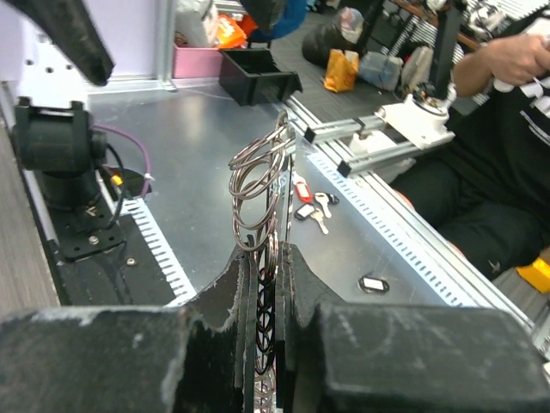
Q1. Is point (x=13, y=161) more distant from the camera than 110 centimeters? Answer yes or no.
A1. no

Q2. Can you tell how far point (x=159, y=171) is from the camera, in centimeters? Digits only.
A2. 53.8

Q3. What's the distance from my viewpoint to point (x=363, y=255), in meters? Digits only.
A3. 0.542

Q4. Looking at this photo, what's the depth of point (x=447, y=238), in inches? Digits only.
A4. 28.4

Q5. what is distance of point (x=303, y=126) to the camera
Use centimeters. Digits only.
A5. 75.8

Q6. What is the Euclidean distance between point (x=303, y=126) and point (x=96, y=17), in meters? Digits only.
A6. 0.441

